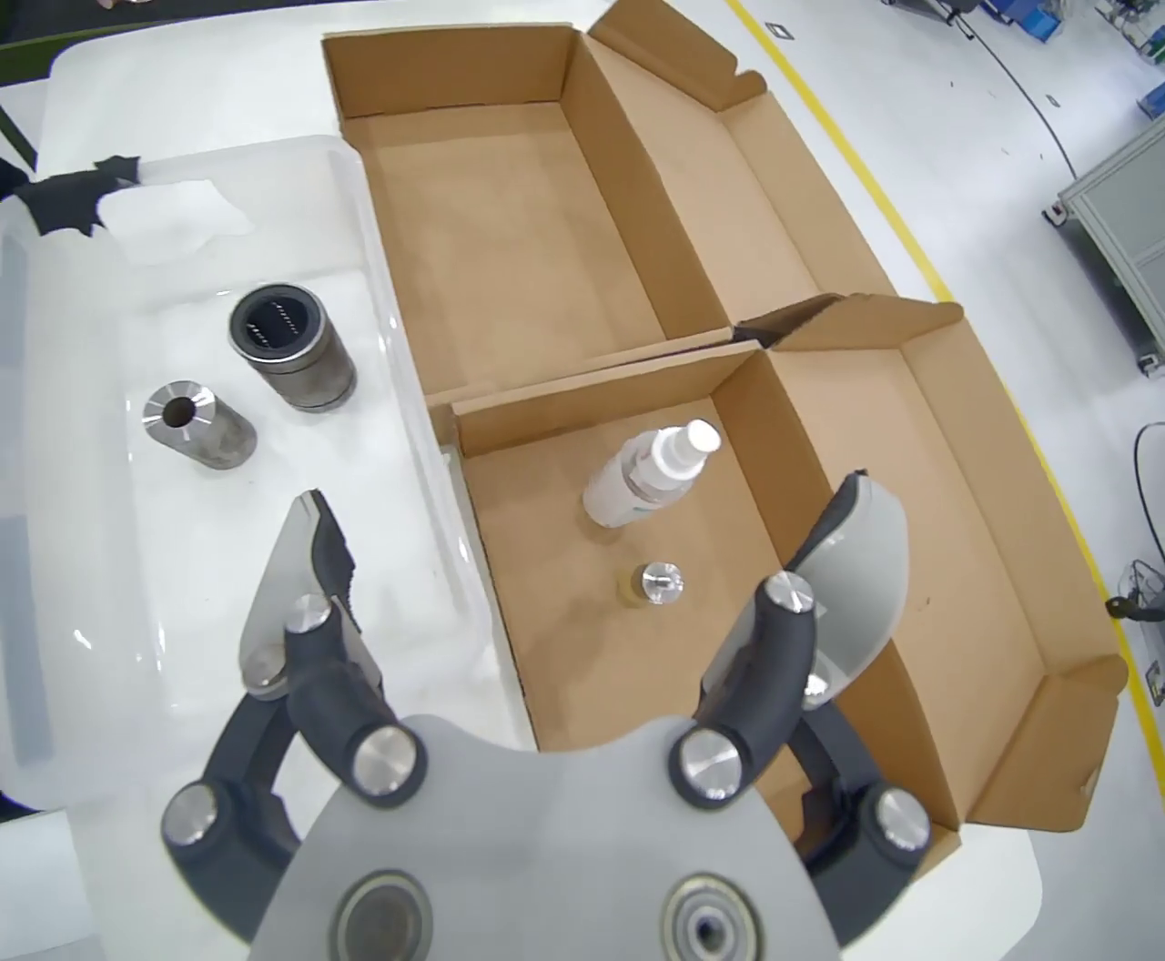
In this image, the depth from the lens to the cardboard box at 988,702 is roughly 27.2 cm.
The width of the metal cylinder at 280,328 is 5.0 cm.
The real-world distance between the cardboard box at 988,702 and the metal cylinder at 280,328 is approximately 52.0 cm.
